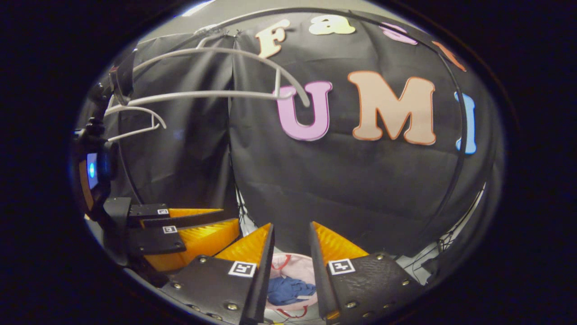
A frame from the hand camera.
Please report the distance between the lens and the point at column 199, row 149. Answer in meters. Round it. It's roughly 0.62m from the lens.
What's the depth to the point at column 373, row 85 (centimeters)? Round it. Its depth is about 37cm.
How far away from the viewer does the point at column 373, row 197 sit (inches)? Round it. I'd say 21in.
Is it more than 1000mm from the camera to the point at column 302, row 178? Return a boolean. false
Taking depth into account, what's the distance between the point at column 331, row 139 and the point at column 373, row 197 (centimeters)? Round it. Estimated: 34cm.
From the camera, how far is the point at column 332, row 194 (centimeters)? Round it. 62cm or so.
